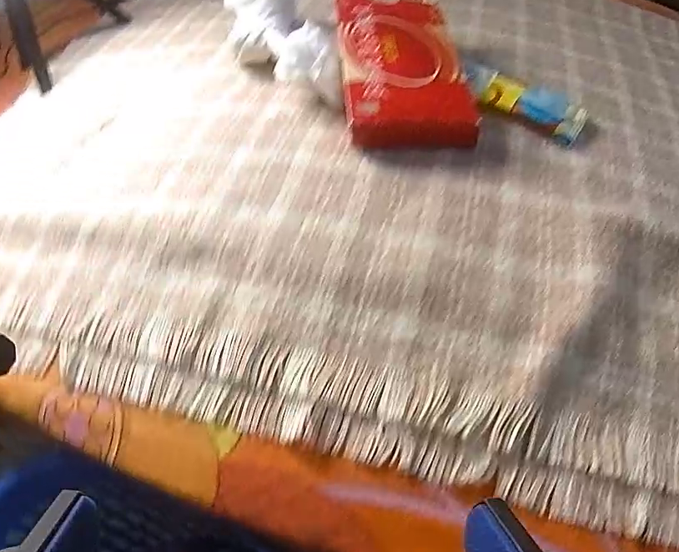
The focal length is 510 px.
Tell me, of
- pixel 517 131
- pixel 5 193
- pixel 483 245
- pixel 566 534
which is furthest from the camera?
pixel 5 193

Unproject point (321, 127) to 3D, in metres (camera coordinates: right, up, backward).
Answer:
(-0.010, 0.095, -0.317)

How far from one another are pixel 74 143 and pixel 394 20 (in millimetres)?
252

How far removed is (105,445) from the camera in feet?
0.690

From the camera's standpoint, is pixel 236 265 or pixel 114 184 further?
pixel 114 184

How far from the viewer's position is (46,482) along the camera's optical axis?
0.260 metres

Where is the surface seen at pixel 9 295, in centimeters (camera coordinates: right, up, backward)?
(-20.3, -0.6, -27.1)

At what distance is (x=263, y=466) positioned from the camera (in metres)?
0.200

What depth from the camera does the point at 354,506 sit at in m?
0.188

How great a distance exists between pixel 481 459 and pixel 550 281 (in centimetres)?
9.2

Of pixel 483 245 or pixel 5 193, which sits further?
pixel 5 193

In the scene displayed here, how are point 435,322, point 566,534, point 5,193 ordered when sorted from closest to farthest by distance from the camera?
point 566,534 < point 435,322 < point 5,193

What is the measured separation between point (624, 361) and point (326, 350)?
0.139m

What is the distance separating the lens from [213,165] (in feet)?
1.003

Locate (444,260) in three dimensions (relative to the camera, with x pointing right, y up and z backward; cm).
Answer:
(5.0, 0.8, -24.3)

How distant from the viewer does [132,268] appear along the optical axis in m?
0.267

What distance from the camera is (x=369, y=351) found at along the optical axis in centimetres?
22.4

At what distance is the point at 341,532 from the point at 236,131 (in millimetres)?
251

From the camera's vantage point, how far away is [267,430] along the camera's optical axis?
20.9 cm

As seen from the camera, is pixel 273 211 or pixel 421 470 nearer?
pixel 421 470

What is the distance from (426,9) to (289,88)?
0.116m

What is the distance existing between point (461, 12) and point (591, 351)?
0.335m

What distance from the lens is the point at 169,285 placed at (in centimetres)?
25.7
